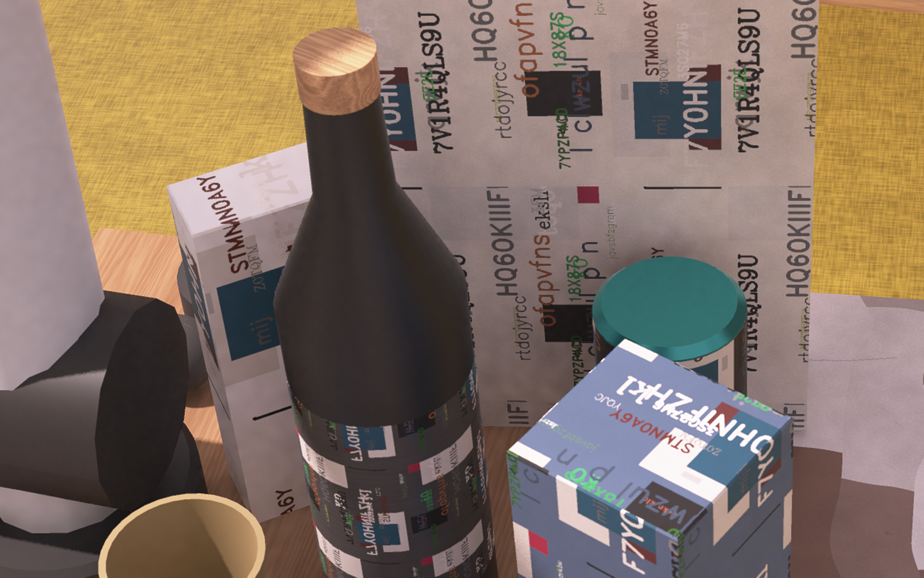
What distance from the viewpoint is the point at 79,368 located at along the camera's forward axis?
91.8cm

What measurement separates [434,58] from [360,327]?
147 millimetres

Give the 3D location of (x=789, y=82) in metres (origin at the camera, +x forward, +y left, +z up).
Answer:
(0.906, -0.135, 0.085)

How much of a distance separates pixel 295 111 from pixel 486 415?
1.293 metres

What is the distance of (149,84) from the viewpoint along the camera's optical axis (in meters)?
2.366

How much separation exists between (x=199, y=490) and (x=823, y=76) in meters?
1.399

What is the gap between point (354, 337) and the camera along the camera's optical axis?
824 mm

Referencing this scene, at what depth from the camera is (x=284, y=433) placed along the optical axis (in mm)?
994

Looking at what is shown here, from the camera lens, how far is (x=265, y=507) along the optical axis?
3.338 ft

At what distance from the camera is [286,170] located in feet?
3.065

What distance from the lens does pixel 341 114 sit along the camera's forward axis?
0.780m

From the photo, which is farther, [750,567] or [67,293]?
[67,293]

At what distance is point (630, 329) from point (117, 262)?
0.361 m

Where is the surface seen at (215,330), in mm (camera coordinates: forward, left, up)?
(941, 106, -18)

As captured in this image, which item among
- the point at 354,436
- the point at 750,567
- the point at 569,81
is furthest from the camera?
the point at 569,81

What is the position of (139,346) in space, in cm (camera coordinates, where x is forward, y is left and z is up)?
(94.3, 13.9, -2.5)

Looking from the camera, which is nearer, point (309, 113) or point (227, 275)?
point (309, 113)

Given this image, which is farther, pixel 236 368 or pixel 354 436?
pixel 236 368

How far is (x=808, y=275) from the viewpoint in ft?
3.195

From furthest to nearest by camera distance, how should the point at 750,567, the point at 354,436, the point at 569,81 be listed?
the point at 569,81, the point at 354,436, the point at 750,567

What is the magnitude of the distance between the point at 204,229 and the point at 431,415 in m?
0.132

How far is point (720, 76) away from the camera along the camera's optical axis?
90.7 centimetres

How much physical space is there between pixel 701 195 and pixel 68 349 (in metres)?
0.279
